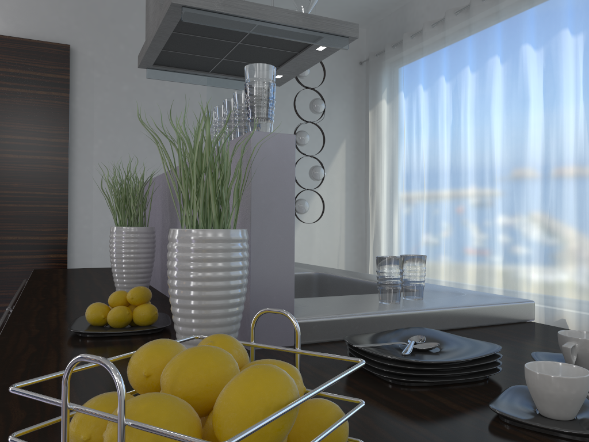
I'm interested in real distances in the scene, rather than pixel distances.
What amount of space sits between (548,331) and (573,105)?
2.90 meters

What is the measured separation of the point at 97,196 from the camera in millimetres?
4096

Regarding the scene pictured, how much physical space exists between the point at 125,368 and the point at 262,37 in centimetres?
201

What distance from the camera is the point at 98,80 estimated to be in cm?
410

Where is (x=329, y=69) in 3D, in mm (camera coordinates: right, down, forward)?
(408, -1771, 5984)

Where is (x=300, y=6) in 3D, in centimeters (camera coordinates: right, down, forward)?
(3, -110, 261)

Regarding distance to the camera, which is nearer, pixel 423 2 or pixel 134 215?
pixel 134 215

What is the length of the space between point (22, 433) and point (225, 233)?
0.55 meters

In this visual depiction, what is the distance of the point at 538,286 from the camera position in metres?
3.82

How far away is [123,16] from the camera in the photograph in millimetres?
4187

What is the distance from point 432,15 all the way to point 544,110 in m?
1.86

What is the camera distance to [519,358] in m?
0.99

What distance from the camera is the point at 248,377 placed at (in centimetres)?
33

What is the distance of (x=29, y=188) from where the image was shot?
3.83 metres

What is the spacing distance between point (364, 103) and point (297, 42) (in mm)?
3725

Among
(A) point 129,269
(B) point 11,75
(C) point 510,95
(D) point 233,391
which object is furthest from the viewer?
(C) point 510,95

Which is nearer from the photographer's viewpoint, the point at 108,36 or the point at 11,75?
the point at 11,75

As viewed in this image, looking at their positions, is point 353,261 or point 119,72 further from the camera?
point 353,261

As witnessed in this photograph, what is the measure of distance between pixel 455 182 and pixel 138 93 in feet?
9.47

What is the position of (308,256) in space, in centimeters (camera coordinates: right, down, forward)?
(16, 41, 585)

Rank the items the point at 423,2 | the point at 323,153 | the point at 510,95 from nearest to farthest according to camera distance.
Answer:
the point at 510,95 → the point at 423,2 → the point at 323,153

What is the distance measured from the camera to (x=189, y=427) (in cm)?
32

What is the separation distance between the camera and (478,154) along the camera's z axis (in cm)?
439
